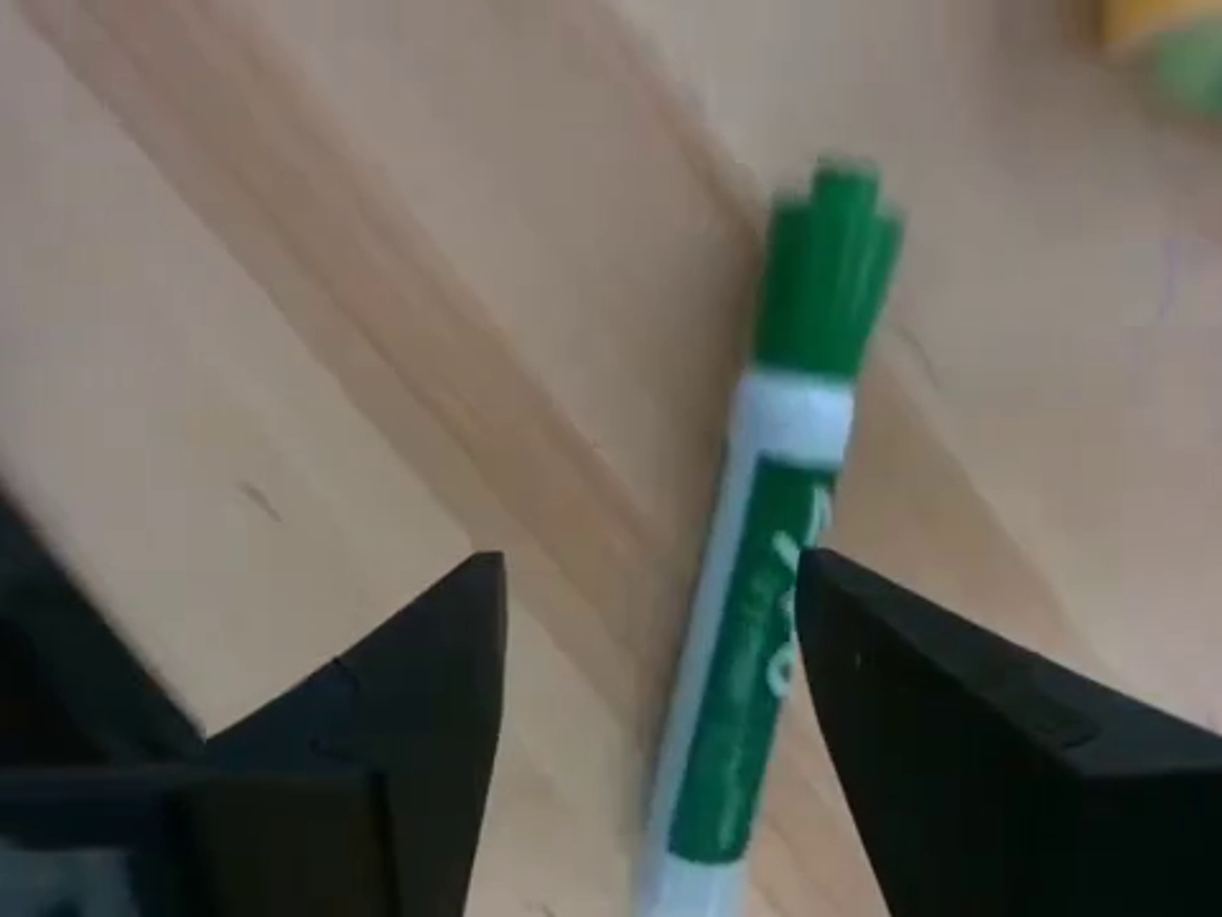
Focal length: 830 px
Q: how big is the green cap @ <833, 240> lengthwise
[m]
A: 0.027 m.
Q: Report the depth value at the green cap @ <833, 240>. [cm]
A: 10.5 cm.
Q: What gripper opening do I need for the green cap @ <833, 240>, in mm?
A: 15 mm.
